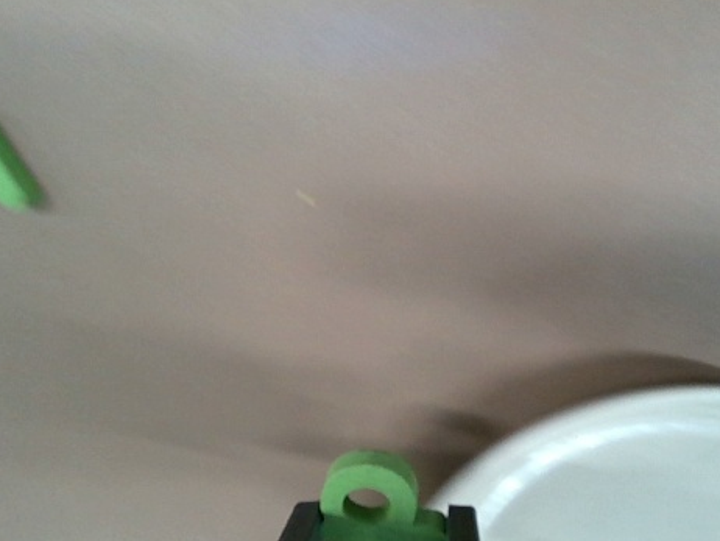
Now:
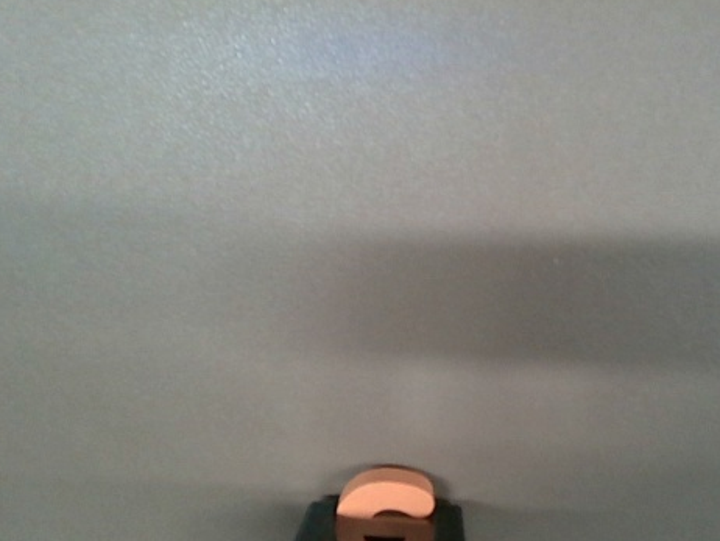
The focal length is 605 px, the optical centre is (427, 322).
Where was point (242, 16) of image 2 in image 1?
out of view
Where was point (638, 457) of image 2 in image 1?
[10, 295]
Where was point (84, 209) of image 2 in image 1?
out of view
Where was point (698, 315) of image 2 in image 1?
[42, 190]
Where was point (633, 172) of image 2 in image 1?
out of view
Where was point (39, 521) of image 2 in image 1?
out of view
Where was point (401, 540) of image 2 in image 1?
moved
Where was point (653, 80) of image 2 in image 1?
out of view
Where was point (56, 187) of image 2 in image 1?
out of view
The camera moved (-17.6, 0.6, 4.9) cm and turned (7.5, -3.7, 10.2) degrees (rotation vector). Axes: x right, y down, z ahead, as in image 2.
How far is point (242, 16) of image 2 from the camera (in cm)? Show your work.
Match in image 1: out of view, so can't triangulate
Depth ≈ 13.6 cm
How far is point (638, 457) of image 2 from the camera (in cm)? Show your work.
Match in image 1: (10, 295)
Lens distortion: small
With the camera's turn undone = (10, 295) rotated by (-7.5, 3.7, -10.2) degrees = (70, 442)
Shift in x = 70 − 638 = -568 px
Pixels from centre = 70 − 427 = -357 px
Depth = (focal length × move right − pixels from centre × move ahead) ÷ shift = (605 × (-17.6) − (-357) × 4.9) ÷ (-568) = (-10648 − (-1749.3)) ÷ (-568) = -8898.7 ÷ (-568) = 15.7 cm
